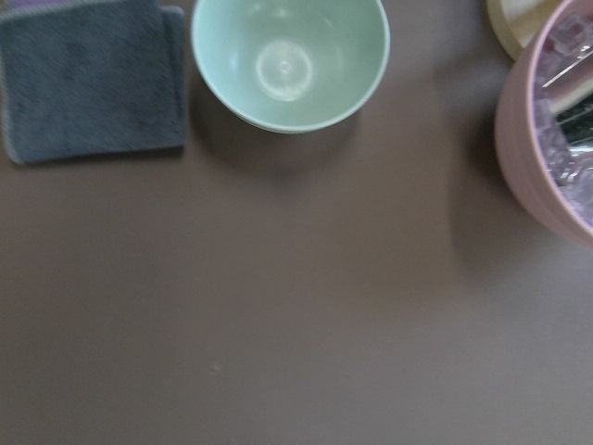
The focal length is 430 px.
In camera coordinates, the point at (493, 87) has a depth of 0.362 m.
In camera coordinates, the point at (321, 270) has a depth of 0.332 m.
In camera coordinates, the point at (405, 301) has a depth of 0.333 m.
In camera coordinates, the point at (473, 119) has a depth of 0.358 m.
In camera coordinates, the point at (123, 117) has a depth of 0.340 m.
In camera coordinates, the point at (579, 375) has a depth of 0.334 m.
